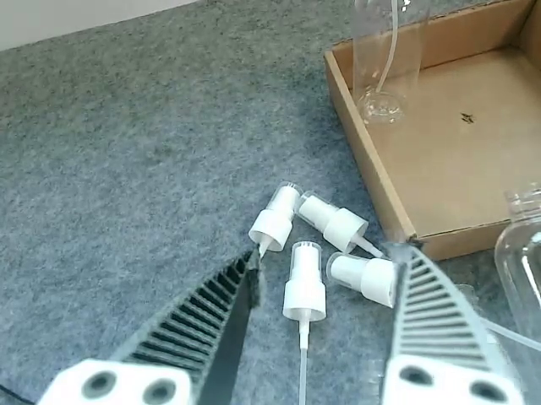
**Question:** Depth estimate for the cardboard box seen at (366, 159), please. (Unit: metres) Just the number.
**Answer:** 0.222

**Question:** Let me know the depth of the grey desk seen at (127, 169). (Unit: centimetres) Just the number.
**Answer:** 29.5

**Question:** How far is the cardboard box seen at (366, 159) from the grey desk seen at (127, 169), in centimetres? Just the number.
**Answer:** 18.2

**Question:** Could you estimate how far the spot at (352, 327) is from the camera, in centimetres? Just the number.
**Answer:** 20.6

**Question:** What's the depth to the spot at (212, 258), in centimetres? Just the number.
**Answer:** 24.2

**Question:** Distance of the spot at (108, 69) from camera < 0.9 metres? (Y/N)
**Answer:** Y

